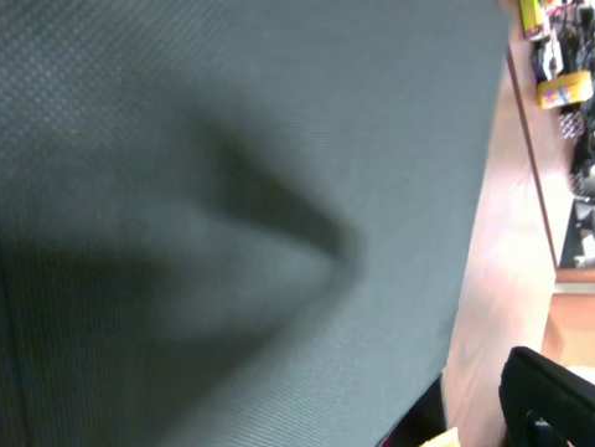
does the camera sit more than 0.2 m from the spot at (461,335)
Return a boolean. True
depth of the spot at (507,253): Approx. 0.591 m
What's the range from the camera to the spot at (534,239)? Approx. 0.724 m
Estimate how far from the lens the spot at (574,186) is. Approx. 1.087 m
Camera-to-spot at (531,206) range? Approx. 0.718 m
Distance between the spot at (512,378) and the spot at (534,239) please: Approx. 0.747 m
